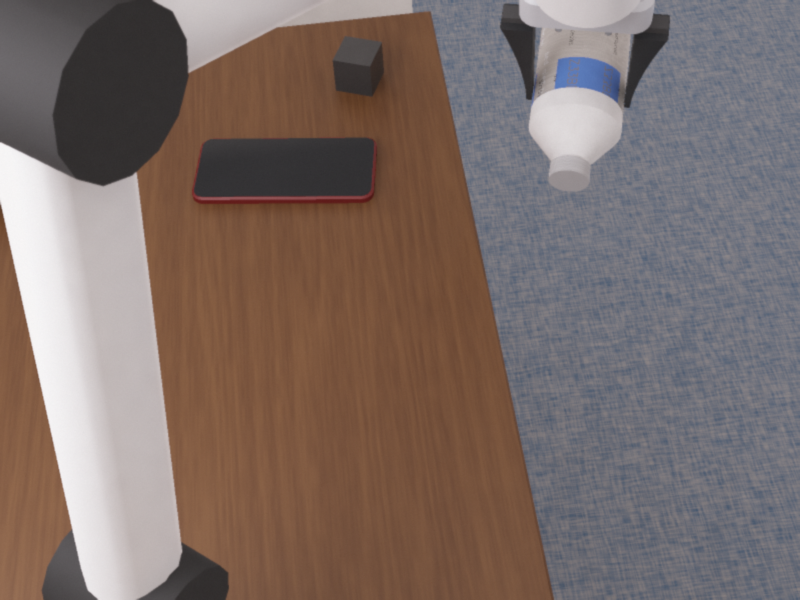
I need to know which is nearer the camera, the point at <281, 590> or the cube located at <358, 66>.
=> The point at <281, 590>.
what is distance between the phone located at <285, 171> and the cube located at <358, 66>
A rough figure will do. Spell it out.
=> Twelve centimetres.
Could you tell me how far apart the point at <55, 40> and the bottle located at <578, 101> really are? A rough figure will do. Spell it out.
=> Fifty-six centimetres.
